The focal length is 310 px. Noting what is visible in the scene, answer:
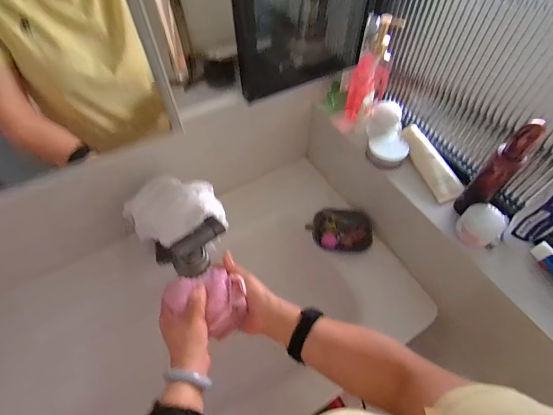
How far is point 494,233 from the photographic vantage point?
1.544 feet

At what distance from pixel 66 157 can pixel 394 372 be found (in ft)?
2.179

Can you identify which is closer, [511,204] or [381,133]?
[511,204]

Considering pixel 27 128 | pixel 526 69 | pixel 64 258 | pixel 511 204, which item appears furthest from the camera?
pixel 64 258

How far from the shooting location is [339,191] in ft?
2.352

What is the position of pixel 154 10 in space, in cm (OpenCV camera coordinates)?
(-12.7, -20.8, 33.9)

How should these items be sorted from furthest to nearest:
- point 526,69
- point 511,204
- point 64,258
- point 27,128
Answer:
1. point 64,258
2. point 27,128
3. point 511,204
4. point 526,69

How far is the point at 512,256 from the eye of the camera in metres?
0.459

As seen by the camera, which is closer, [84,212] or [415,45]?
[415,45]

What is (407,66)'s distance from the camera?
575mm

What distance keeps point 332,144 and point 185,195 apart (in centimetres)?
35.2

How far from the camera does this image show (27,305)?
0.597 meters

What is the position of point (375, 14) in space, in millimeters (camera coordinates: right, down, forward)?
(175, -336, 535)

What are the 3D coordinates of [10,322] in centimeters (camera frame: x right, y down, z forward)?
(-45.9, 20.0, 57.0)

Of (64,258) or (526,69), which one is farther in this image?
(64,258)

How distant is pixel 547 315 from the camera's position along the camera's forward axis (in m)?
0.415

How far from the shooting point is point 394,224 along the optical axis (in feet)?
1.966

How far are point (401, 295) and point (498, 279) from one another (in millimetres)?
180

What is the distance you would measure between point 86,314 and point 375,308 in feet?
1.898

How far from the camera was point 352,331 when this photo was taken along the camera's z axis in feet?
1.318

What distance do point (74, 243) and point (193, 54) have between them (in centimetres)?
47.8

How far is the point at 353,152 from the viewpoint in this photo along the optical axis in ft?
2.040

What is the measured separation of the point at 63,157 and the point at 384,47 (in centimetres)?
62.9
